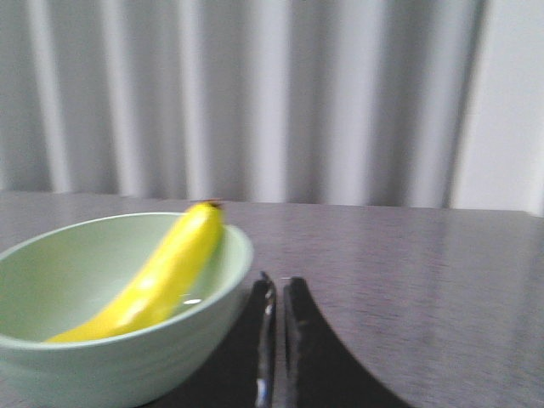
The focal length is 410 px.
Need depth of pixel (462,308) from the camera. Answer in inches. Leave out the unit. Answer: 16.2
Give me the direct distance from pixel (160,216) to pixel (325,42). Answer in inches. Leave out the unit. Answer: 15.8
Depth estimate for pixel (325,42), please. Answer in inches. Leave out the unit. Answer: 25.5
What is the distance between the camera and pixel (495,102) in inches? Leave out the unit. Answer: 24.2
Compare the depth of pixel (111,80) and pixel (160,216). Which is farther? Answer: pixel (111,80)
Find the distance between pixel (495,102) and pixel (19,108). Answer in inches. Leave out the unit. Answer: 32.0
